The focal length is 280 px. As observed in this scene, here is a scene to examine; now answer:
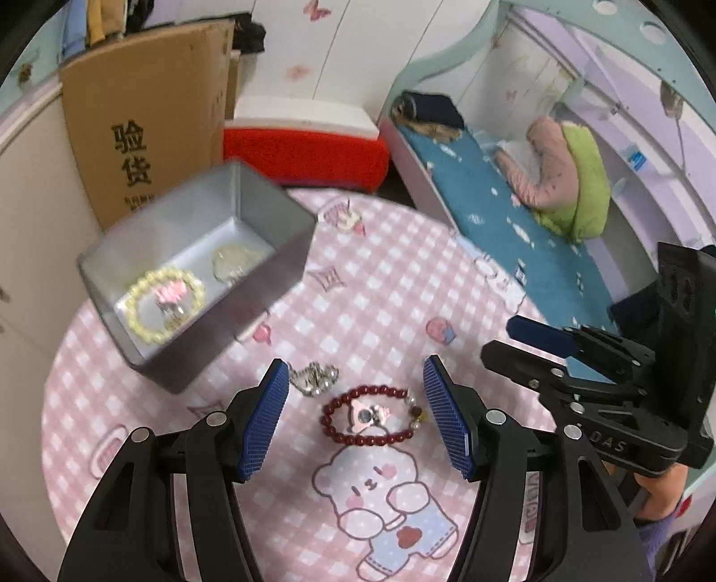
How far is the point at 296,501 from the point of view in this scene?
0.143 metres

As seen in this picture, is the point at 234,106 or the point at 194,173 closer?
the point at 194,173

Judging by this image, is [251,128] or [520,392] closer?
[520,392]

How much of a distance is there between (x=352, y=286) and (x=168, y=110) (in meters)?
0.663

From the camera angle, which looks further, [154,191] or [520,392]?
[154,191]

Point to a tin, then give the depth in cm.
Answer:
(197, 272), 20.0 cm

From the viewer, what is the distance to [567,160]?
0.919 metres

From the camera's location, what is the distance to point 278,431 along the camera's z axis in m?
0.165

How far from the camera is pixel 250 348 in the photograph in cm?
18.7

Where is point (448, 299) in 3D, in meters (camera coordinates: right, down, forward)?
(0.095, 0.001, 0.267)

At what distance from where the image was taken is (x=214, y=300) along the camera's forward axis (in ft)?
0.419

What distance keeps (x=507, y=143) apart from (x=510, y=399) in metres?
1.488

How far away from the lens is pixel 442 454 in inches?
7.35

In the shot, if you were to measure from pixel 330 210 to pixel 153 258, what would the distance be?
0.178m

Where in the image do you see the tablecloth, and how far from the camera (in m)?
[403,287], 0.256 m

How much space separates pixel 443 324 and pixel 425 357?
0.041 metres

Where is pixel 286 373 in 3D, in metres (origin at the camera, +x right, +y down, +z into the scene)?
(-0.029, 0.032, 0.114)

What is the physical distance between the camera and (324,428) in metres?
0.173

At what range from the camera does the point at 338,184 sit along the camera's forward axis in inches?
49.36
